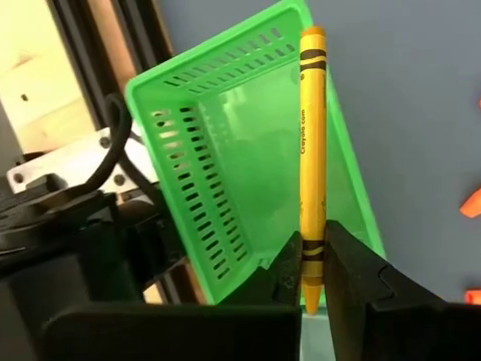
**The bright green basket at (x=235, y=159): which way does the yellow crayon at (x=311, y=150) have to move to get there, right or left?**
Left

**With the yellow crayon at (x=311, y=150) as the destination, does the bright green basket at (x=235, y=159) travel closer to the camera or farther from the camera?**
Closer

